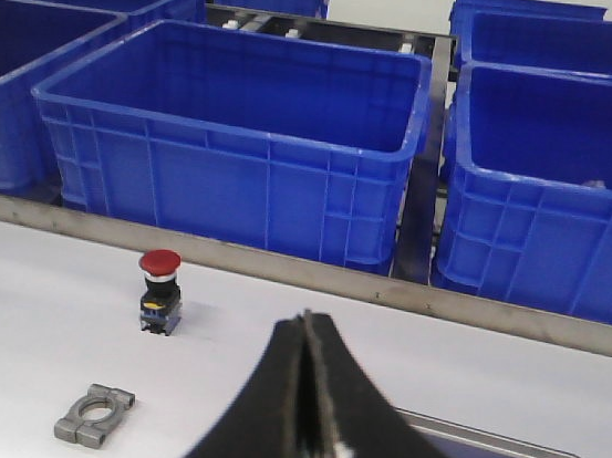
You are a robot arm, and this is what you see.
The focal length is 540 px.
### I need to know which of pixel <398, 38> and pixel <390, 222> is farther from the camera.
Pixel <398, 38>.

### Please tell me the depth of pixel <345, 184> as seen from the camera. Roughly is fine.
54 centimeters.

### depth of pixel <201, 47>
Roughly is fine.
Pixel <201, 47> sits about 79 centimeters away.

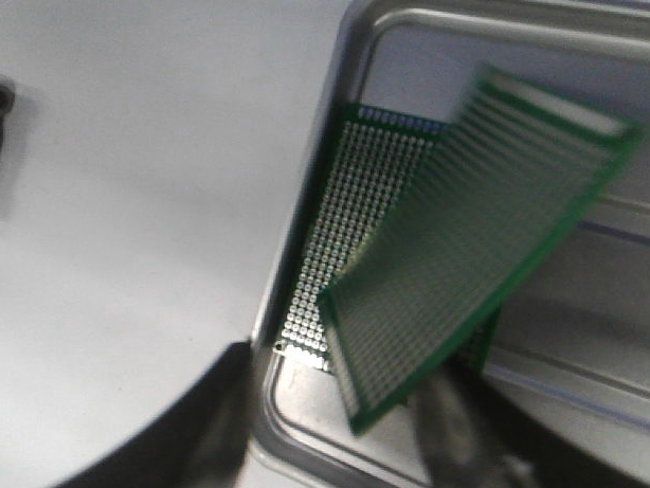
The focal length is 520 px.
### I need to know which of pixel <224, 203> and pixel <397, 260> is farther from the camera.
Pixel <224, 203>.

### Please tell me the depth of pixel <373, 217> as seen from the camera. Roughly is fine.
14 centimeters.

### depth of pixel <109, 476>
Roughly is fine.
Pixel <109, 476> sits about 7 centimeters away.

